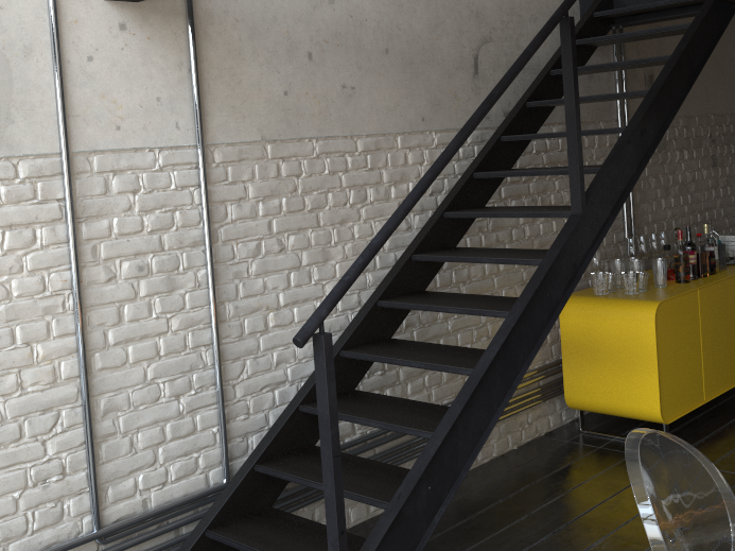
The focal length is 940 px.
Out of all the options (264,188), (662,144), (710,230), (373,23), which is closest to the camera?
(264,188)

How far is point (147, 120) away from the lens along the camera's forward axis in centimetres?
336

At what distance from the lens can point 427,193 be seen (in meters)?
4.58

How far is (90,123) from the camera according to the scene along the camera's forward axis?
3.19m

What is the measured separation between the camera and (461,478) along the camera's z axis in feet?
10.8

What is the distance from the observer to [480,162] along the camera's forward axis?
14.8 ft

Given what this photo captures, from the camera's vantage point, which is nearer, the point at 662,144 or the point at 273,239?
the point at 273,239

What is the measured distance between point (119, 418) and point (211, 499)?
0.53 metres

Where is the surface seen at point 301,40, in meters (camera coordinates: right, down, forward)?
(-0.28, -0.99, 3.91)

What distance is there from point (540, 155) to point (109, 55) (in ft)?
9.17

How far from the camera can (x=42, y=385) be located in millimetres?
3123

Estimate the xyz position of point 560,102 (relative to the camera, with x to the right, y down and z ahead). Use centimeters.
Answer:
(95, -85, 464)

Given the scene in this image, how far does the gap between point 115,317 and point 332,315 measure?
1.11 m

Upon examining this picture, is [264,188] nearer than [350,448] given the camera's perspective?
Yes

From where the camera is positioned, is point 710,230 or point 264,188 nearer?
point 264,188

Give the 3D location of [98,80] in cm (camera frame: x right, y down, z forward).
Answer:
(-94, -68, 320)

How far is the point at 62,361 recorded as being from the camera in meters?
3.17

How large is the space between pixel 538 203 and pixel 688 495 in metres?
3.13

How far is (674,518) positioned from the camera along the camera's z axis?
222 centimetres

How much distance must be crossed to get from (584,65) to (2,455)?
3.65 m

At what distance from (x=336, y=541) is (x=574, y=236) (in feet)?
5.34

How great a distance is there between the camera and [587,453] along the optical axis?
16.6 feet

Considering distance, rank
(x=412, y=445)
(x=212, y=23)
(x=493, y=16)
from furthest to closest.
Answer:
(x=493, y=16) → (x=412, y=445) → (x=212, y=23)
